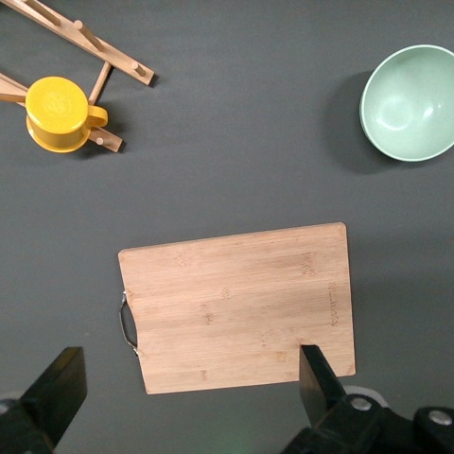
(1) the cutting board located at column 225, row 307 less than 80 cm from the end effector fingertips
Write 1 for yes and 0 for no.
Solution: 1
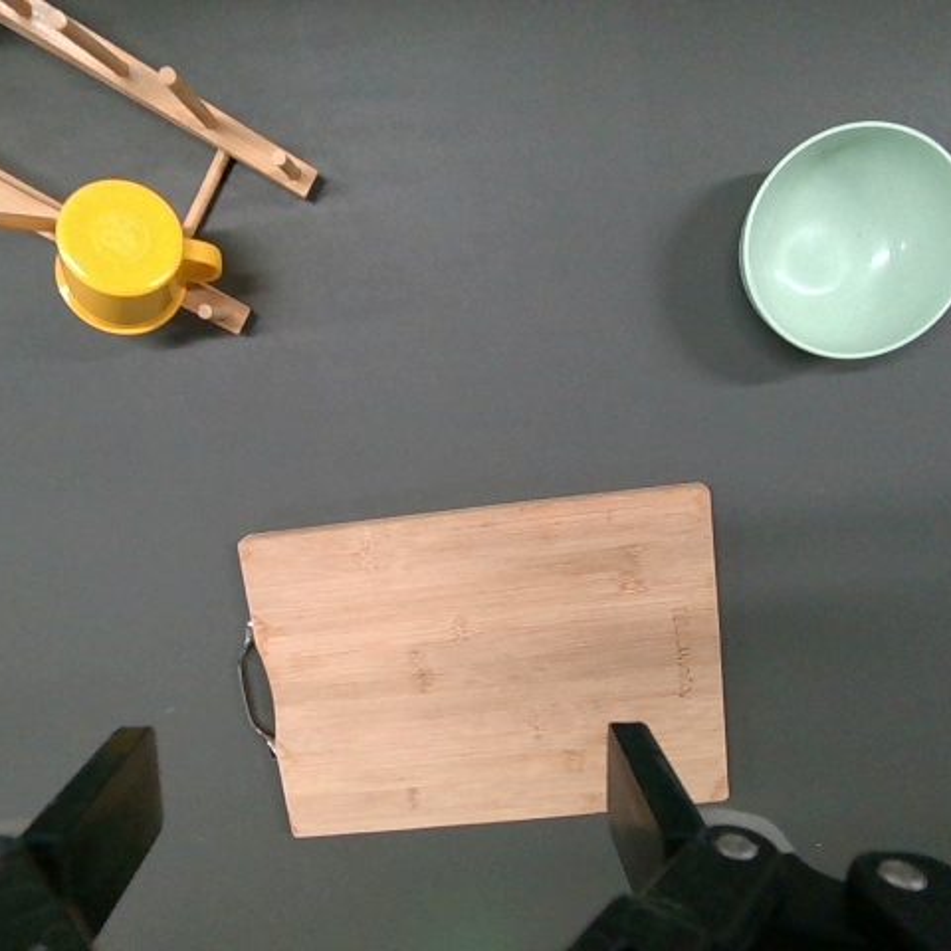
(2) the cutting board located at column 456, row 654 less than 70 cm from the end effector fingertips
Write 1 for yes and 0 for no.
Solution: 1
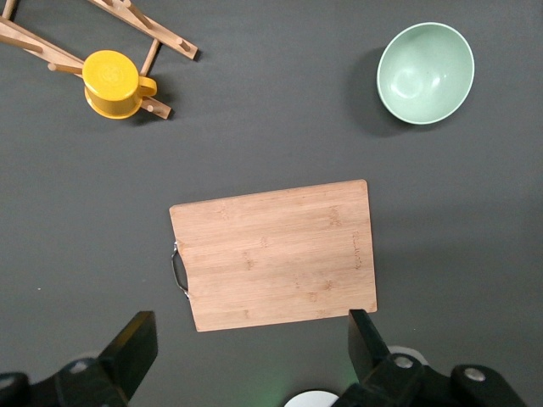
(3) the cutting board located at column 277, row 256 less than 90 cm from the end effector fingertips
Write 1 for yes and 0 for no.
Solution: 1
